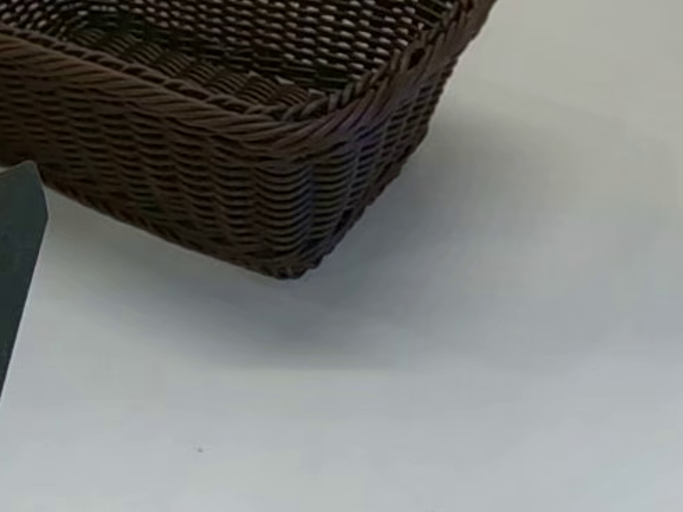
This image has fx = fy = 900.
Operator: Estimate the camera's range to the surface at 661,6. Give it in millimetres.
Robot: The surface at 661,6 sits about 615 mm away.
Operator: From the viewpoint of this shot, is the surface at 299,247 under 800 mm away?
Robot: Yes
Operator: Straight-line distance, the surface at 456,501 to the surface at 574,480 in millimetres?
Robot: Somewhere around 43 mm.
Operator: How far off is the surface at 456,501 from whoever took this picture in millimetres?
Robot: The depth is 313 mm.
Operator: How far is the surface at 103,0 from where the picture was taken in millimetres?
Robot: Roughly 566 mm.
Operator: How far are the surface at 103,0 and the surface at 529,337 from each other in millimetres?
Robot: Looks like 360 mm.
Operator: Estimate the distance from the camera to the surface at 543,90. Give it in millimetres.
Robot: Roughly 526 mm.
